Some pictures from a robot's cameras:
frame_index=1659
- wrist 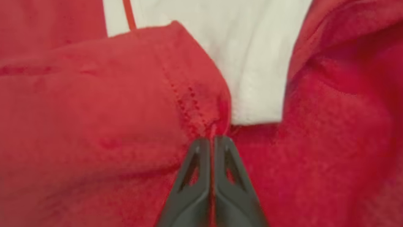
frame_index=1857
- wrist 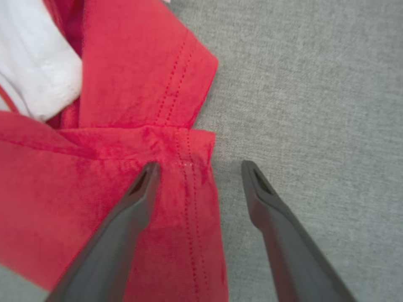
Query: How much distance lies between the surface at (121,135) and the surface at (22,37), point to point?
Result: 57 mm
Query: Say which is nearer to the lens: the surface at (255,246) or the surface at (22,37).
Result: The surface at (22,37)
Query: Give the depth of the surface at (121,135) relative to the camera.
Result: 94 mm
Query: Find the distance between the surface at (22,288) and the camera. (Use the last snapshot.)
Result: 118 mm
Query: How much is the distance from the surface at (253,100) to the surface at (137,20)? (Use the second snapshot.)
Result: 65 mm
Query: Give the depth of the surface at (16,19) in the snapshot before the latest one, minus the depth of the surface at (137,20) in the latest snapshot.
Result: 83 mm
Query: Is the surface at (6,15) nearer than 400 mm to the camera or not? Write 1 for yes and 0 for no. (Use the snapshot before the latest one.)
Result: 1
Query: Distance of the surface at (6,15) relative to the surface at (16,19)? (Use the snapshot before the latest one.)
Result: 7 mm
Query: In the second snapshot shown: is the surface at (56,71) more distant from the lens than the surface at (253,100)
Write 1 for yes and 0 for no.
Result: 0
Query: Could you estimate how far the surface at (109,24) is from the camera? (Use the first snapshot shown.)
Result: 157 mm
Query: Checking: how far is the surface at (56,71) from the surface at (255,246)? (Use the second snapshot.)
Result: 126 mm
